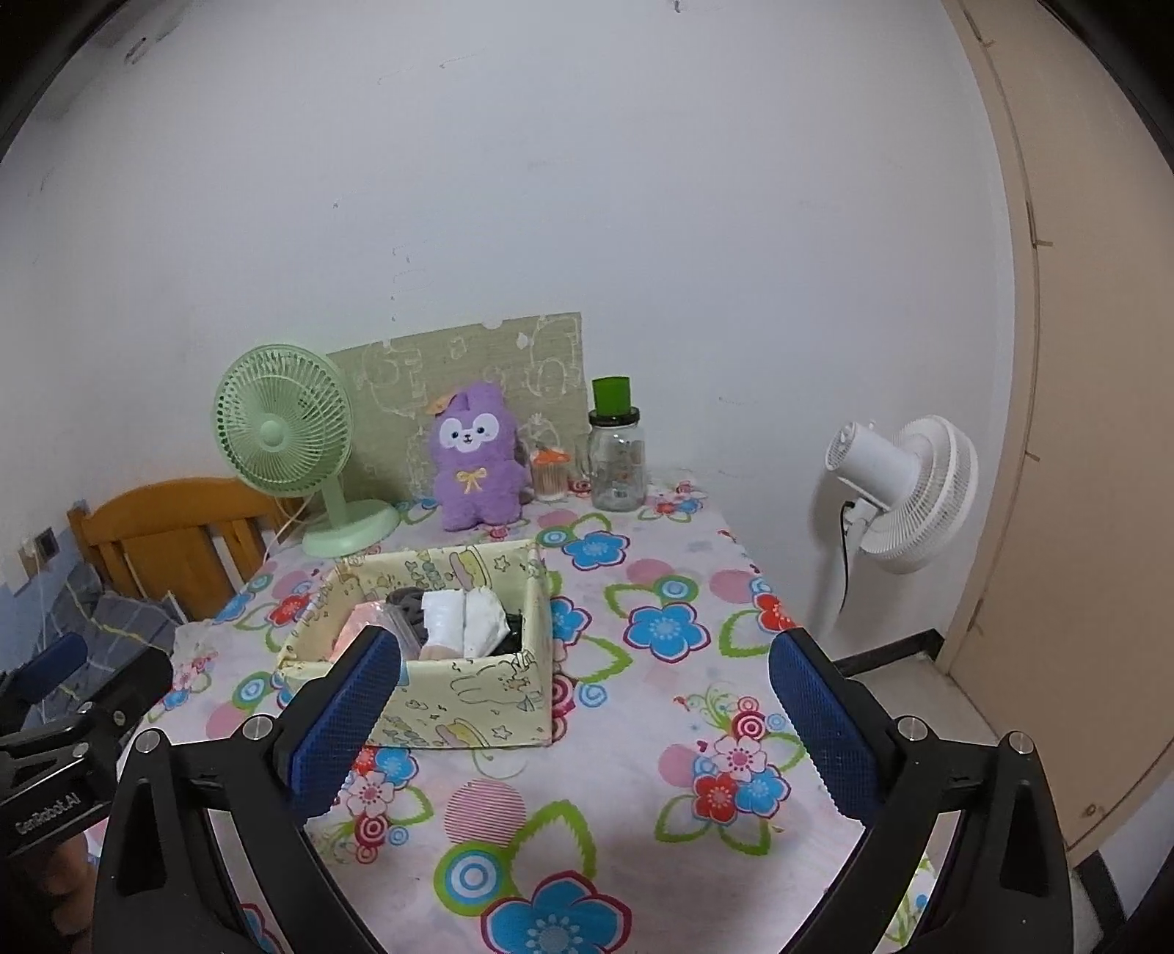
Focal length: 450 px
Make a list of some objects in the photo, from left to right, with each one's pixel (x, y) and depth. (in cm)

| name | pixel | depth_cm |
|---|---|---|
| green desk fan | [282, 416] | 47.0 |
| white rolled cloth | [444, 610] | 35.1 |
| purple plush toy | [479, 478] | 62.6 |
| green patterned board | [536, 361] | 69.6 |
| small orange-lidded container | [549, 466] | 67.2 |
| glass jar | [616, 470] | 62.6 |
| white fan | [916, 489] | 59.0 |

